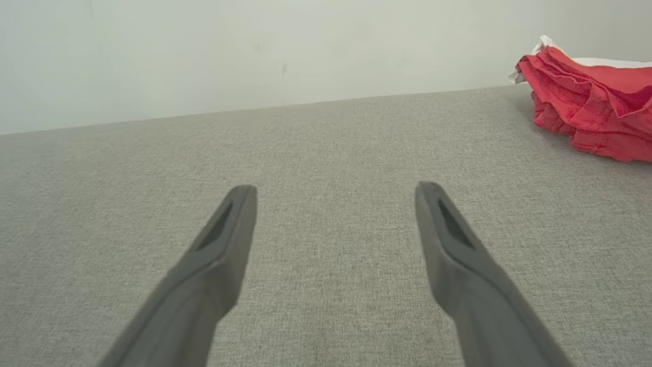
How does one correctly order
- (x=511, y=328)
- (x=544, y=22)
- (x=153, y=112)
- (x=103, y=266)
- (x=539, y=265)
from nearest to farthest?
(x=511, y=328)
(x=539, y=265)
(x=103, y=266)
(x=544, y=22)
(x=153, y=112)

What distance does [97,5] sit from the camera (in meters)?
0.601

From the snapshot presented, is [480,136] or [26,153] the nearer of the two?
[480,136]

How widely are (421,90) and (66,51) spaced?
1.837ft

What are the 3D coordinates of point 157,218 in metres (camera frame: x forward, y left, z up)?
(0.293, 0.120, -0.025)

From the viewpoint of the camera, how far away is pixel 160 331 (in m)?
0.069

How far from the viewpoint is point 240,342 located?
203 millimetres

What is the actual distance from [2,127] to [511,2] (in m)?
0.862

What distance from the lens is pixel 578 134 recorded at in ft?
0.924

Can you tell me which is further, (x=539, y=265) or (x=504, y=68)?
(x=504, y=68)

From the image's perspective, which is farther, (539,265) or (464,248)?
(539,265)

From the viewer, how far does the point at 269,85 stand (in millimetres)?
637

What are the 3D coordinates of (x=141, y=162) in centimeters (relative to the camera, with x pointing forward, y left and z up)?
(37.4, 16.7, 1.9)

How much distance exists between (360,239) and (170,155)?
22.0 cm

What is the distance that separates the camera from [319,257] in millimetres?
240

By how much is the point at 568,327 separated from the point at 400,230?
0.104 metres

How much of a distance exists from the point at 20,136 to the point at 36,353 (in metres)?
0.385

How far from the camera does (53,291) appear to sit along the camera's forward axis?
24.9 cm

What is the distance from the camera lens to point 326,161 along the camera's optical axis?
330 mm

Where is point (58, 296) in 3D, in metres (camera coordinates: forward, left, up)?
(0.245, 0.159, -0.068)

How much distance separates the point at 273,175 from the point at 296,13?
35.2cm

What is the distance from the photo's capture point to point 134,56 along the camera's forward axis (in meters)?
0.634

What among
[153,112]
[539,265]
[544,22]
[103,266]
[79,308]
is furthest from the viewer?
[153,112]
